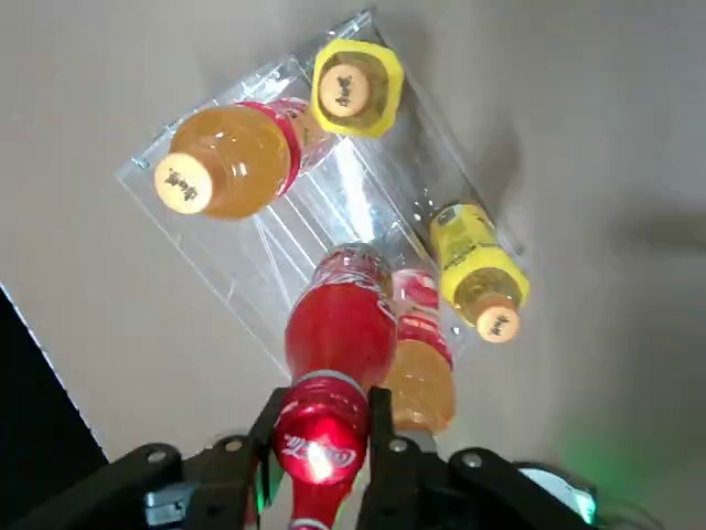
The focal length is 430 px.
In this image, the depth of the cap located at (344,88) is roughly 24.3 cm.
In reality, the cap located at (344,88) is 2.9 cm wide.
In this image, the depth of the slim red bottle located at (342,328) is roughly 16.7 cm.
